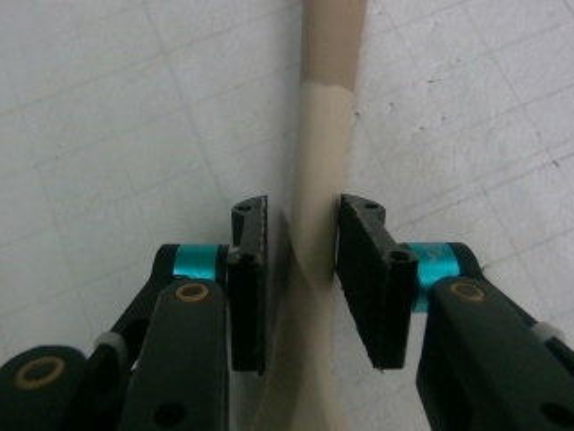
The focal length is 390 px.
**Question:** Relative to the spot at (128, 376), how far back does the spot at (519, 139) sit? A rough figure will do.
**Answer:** approximately 0.06 m

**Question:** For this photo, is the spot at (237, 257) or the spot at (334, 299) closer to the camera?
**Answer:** the spot at (237, 257)

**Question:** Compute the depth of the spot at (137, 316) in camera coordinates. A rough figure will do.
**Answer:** approximately 0.07 m

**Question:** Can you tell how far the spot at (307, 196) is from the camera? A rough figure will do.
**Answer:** approximately 0.10 m

